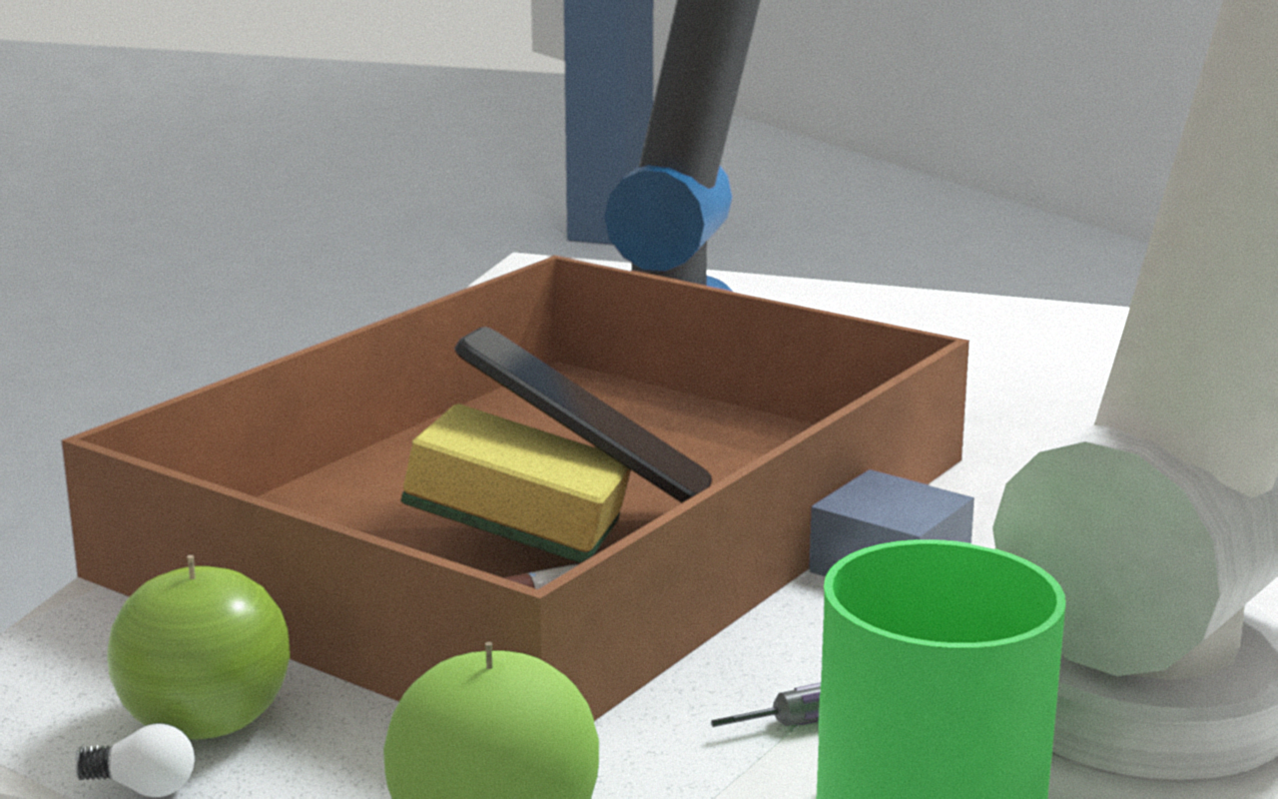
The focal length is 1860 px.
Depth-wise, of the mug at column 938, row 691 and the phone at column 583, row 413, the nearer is the mug.
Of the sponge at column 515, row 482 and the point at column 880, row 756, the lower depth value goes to the point at column 880, row 756.
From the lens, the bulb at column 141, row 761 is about 740 mm away.
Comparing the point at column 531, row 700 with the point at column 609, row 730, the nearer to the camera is the point at column 531, row 700.
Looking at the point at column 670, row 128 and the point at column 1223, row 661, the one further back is the point at column 670, row 128.
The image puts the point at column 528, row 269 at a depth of 1195 mm.
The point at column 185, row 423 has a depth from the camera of 976 mm.
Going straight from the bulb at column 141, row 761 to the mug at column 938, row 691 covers 316 mm.
